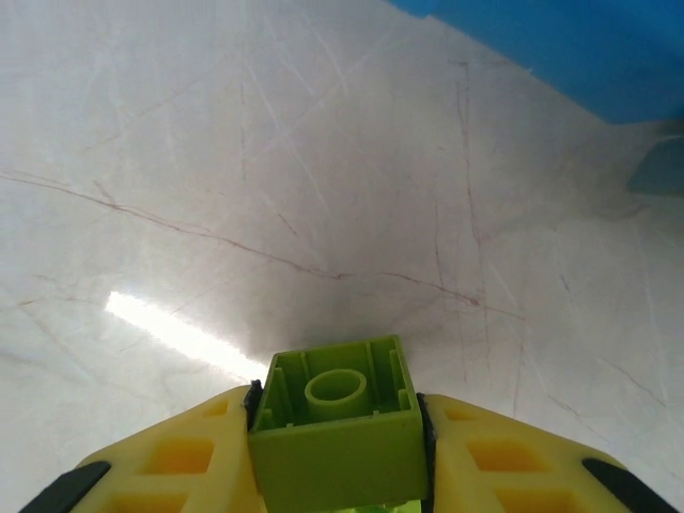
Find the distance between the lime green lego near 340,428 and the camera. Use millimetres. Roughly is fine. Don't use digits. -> Seventy-seven millimetres
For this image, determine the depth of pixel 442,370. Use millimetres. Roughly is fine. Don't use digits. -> One hundred fourteen millimetres
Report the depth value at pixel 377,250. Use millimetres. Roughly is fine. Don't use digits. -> One hundred seven millimetres
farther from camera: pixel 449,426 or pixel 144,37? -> Pixel 144,37
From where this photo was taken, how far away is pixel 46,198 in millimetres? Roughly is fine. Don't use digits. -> One hundred six millimetres
